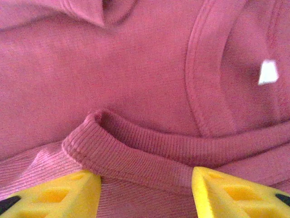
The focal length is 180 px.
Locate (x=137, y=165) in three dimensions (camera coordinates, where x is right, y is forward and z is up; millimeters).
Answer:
(-3, 95, -30)

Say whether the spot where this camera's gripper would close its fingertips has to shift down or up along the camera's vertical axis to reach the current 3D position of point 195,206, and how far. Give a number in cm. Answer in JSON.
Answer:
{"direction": "down", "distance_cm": 1.8}

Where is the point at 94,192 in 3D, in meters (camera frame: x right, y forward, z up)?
(-0.023, 0.084, -0.039)

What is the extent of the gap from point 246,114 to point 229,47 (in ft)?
0.14

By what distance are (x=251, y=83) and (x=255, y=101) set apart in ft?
0.04

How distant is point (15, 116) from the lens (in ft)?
0.37

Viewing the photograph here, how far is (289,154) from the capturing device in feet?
0.34

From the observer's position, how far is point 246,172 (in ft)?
0.33

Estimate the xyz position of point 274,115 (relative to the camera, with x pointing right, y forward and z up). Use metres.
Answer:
(0.078, 0.105, -0.004)

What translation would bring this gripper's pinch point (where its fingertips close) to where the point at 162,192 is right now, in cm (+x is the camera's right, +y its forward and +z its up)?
(0.9, 0.3, -1.0)

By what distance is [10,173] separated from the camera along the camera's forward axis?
108 millimetres

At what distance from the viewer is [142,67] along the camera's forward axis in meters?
0.11

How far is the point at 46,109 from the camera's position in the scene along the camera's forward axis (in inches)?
4.40

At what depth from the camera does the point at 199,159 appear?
0.346ft

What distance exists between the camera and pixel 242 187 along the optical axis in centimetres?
6.9

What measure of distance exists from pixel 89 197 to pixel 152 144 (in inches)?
1.77

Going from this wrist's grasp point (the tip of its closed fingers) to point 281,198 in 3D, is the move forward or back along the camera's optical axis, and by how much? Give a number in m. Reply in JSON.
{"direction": "back", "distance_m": 0.033}

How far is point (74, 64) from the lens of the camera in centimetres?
10.9

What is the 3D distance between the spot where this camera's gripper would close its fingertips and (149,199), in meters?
0.01

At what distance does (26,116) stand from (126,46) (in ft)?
0.25

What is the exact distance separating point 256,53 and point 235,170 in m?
0.07

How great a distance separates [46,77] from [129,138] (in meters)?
0.06
